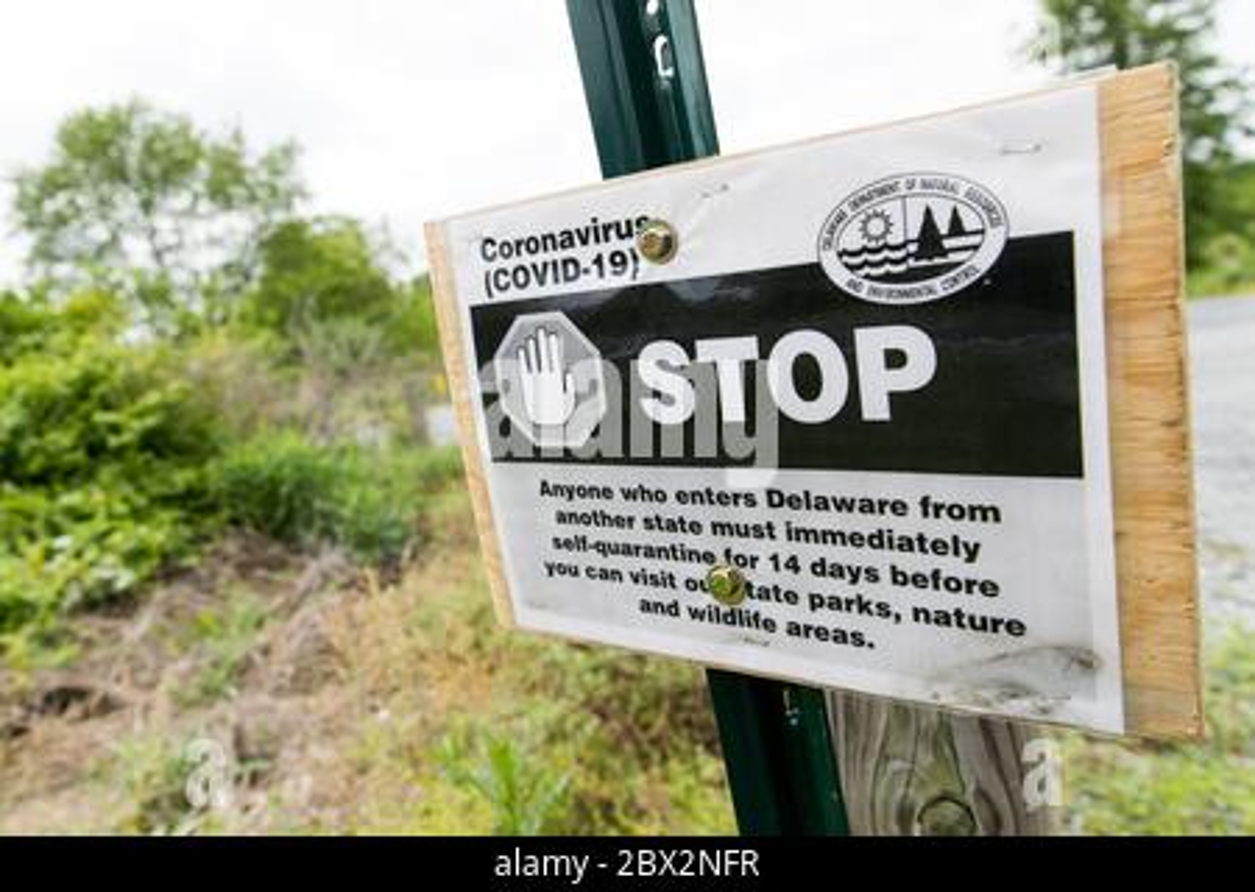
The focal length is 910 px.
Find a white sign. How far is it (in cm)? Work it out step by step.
Location: (818, 411)
Edge pixels: (467, 360), (1108, 455)
Size in the image = √((1108 − 467)² + (455 − 360)²) = 648 px
Physical size ≈ 35.5 cm
Distance = focal length × physical size / size in the image = 910 × 35.5 / 648 = 49.9 cm
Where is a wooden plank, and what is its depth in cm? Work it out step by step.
Location: (1130, 405)
Edge pixels: (450, 366), (1186, 416)
Size in the image = √((1186 − 450)² + (416 − 366)²) = 738 px
Physical size ≈ 34.0 cm
Distance = focal length × physical size / size in the image = 910 × 34.0 / 738 = 41.9 cm
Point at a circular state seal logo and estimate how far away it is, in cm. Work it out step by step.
Location: (913, 238)
Edge pixels: (821, 257), (1005, 221)
Size in the image = √((1005 − 821)² + (257 − 221)²) = 187 px
Physical size ≈ 9.4 cm
Distance = focal length × physical size / size in the image = 910 × 9.4 / 187 = 45.7 cm
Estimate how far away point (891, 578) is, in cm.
50.0
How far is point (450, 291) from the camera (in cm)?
62.3
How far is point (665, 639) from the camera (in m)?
0.588
